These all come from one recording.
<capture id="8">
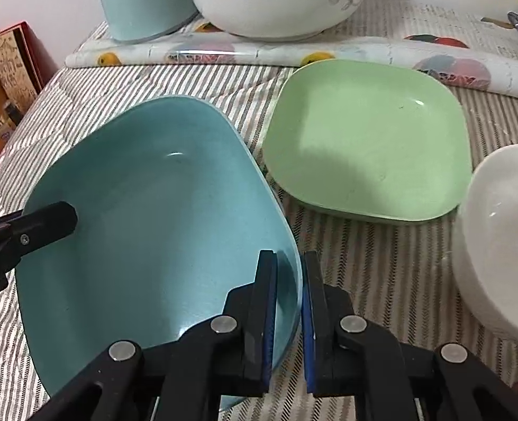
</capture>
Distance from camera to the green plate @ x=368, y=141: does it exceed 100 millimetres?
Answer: yes
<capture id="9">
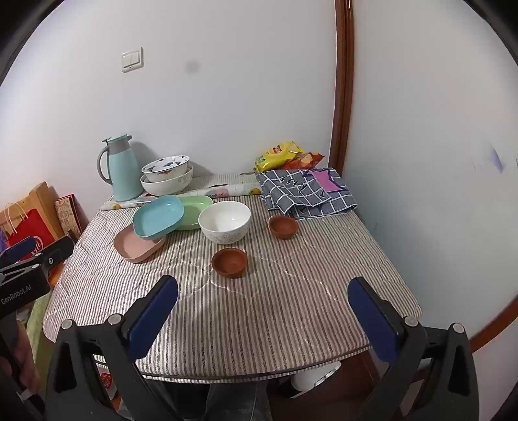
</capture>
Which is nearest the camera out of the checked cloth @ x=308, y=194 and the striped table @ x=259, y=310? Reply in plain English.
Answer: Of the checked cloth @ x=308, y=194 and the striped table @ x=259, y=310, nearest the camera position is the striped table.
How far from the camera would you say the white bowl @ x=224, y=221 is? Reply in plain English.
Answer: The z-distance from the camera to the white bowl @ x=224, y=221 is 498 millimetres.
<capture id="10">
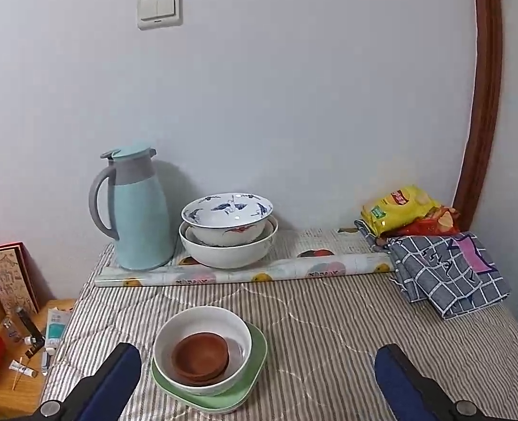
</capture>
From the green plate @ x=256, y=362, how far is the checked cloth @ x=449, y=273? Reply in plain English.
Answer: Straight-line distance, the green plate @ x=256, y=362 to the checked cloth @ x=449, y=273: 431 millimetres.
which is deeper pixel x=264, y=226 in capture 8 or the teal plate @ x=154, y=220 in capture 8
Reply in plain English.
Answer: Comparing the teal plate @ x=154, y=220 in capture 8 and pixel x=264, y=226 in capture 8, the more distant object is the teal plate @ x=154, y=220 in capture 8.
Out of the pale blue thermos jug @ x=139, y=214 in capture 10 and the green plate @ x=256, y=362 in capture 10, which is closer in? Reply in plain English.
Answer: Of the pale blue thermos jug @ x=139, y=214 in capture 10 and the green plate @ x=256, y=362 in capture 10, nearest the camera position is the green plate.
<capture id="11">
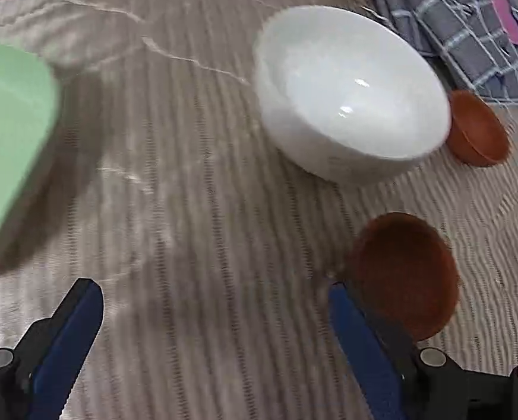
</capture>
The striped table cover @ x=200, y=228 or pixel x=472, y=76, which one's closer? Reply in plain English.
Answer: Out of pixel x=472, y=76 and the striped table cover @ x=200, y=228, closest to the camera is the striped table cover @ x=200, y=228.
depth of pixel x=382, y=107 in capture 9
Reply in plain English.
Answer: Pixel x=382, y=107 in capture 9 has a depth from the camera of 473 millimetres.
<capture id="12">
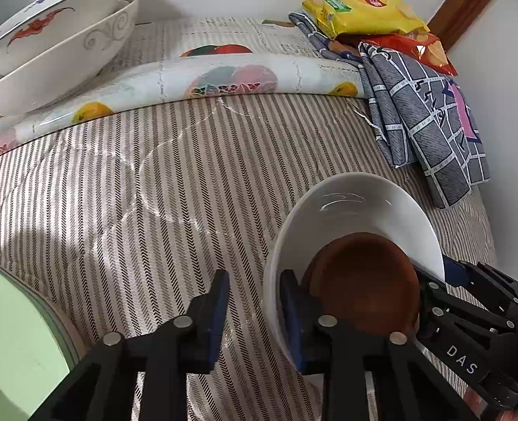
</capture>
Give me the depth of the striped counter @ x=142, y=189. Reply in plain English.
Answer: The distance between the camera and the striped counter @ x=142, y=189 comes out to 151 millimetres.
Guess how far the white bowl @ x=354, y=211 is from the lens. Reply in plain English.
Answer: The distance between the lens and the white bowl @ x=354, y=211 is 137 millimetres.
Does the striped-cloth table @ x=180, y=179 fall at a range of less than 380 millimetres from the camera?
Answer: yes
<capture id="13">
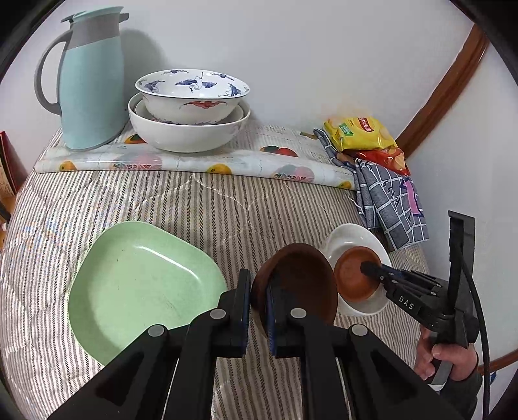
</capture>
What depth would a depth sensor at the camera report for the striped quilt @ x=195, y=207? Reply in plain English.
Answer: The camera is separated from the striped quilt @ x=195, y=207 by 247 millimetres.
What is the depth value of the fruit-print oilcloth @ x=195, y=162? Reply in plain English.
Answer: The z-distance from the camera to the fruit-print oilcloth @ x=195, y=162 is 260 millimetres.
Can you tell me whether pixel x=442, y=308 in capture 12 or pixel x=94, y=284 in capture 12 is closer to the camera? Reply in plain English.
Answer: For pixel x=442, y=308 in capture 12 versus pixel x=94, y=284 in capture 12, closer to the camera is pixel x=442, y=308 in capture 12.
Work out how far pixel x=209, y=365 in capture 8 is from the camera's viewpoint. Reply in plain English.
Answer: Looking through the camera, pixel x=209, y=365 in capture 8 is about 67 millimetres away.
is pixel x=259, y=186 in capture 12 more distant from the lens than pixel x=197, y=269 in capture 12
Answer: yes
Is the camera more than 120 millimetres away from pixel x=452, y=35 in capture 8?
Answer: yes
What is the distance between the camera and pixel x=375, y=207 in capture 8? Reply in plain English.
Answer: The depth of pixel x=375, y=207 in capture 8 is 209 millimetres.
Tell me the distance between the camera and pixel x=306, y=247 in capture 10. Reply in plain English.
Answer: Relative to the camera, pixel x=306, y=247 in capture 10 sits at a depth of 637 millimetres.
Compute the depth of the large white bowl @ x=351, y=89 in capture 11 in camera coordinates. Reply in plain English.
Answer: The distance from the camera to the large white bowl @ x=351, y=89 in capture 11 is 237 millimetres.
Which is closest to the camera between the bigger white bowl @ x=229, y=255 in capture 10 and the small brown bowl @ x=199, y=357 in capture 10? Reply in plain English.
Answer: Measured from the camera, the closer of the bigger white bowl @ x=229, y=255 in capture 10 and the small brown bowl @ x=199, y=357 in capture 10 is the small brown bowl.
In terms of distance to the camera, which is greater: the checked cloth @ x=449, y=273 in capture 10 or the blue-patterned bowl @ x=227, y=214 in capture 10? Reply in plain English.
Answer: For the checked cloth @ x=449, y=273 in capture 10 versus the blue-patterned bowl @ x=227, y=214 in capture 10, the deeper object is the blue-patterned bowl.
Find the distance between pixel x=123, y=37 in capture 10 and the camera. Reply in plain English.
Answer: Pixel x=123, y=37 in capture 10 is at a depth of 478 millimetres.
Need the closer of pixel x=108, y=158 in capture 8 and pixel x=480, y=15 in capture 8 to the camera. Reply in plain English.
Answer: Between pixel x=108, y=158 in capture 8 and pixel x=480, y=15 in capture 8, the one that comes first in depth is pixel x=108, y=158 in capture 8.
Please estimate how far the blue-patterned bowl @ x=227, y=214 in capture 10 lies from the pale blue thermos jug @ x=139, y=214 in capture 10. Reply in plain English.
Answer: The real-world distance between the blue-patterned bowl @ x=227, y=214 in capture 10 and the pale blue thermos jug @ x=139, y=214 in capture 10 is approximately 204 millimetres.
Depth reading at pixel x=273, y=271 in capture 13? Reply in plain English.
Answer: The distance between the lens and pixel x=273, y=271 in capture 13 is 112 millimetres.
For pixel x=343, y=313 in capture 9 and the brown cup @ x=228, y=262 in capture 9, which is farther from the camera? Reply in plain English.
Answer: Comparing how far pixel x=343, y=313 in capture 9 and the brown cup @ x=228, y=262 in capture 9 are from the camera, the farther is the brown cup @ x=228, y=262 in capture 9.
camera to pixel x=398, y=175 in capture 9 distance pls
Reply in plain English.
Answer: Pixel x=398, y=175 in capture 9 has a depth from the camera of 478 millimetres.
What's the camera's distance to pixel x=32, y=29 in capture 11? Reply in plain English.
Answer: The estimated depth of pixel x=32, y=29 in capture 11 from the camera is 222 millimetres.
